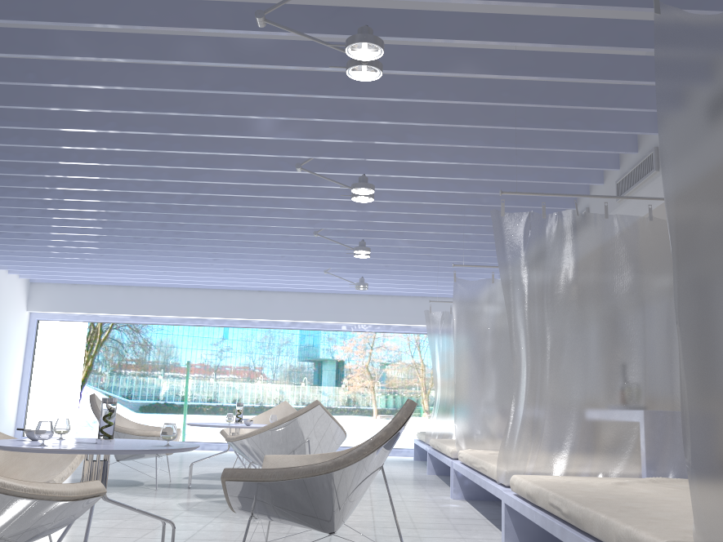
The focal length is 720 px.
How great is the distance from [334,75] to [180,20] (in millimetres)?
996

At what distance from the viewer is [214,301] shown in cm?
1136

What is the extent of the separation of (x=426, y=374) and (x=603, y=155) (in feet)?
27.0

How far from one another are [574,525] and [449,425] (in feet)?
18.9

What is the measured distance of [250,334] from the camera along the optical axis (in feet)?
42.8

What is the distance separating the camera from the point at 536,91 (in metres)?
4.14

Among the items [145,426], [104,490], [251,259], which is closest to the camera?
[104,490]

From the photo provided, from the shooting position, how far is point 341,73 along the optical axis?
4.16m

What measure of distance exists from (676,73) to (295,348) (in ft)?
37.4

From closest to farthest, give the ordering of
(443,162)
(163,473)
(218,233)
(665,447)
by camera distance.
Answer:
(665,447)
(443,162)
(163,473)
(218,233)

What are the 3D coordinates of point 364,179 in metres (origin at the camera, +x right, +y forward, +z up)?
(0.02, 5.19, 0.66)

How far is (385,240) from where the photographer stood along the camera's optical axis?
7.93m

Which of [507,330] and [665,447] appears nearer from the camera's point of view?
[665,447]

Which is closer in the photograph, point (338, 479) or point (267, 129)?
point (338, 479)

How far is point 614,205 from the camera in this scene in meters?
5.24

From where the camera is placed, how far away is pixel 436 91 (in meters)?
4.14

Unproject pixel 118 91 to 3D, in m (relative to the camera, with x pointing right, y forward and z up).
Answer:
(-1.50, 4.51, 1.11)

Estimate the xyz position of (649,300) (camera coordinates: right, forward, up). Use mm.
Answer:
(1621, 4043, -168)

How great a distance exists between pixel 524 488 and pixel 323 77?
8.11 feet

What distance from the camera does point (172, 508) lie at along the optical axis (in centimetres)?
497

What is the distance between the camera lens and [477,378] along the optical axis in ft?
20.3

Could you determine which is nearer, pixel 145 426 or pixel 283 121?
pixel 283 121

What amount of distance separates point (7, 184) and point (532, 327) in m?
4.64
